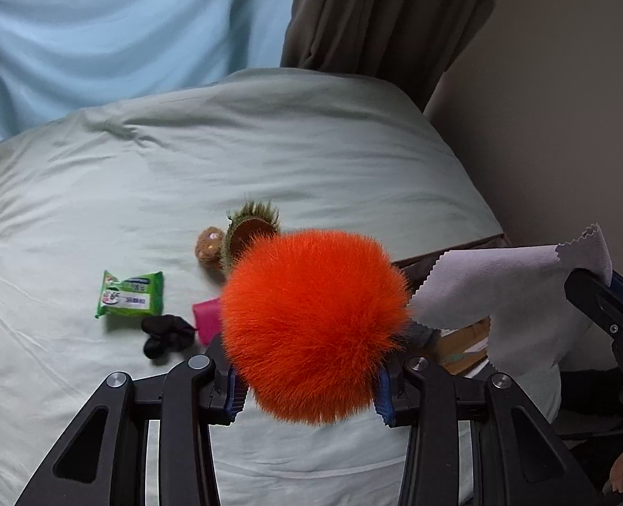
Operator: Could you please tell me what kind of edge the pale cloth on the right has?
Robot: A zigzag edge
Operator: Estimate how far the fluffy orange pompom at column 314, row 322 lies from point column 89, row 180 in the physical scene.
Robot: About 60.4 cm.
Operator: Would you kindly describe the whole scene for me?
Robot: A black two-jawed gripper holds a fluffy bright orange ball above a bed-like surface covered with a pale green sheet. Several small items lie on the sheet, including a green packet, a black object, something pink and a fuzzy brown and green item. On the right, another dark gripper tip holds a pale cloth, and blue and dark curtain-like fabrics hang at the back.
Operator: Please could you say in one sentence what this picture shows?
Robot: The picture shows a black gripper holding a fluffy orange ball over a pale green sheet scattered with small objects, with a pale cloth held up at the right.
Operator: Determine the distance from the pale green sheet at column 78, row 185 to the brown plush at column 210, row 248.
Robot: The distance is about 35.6 cm.
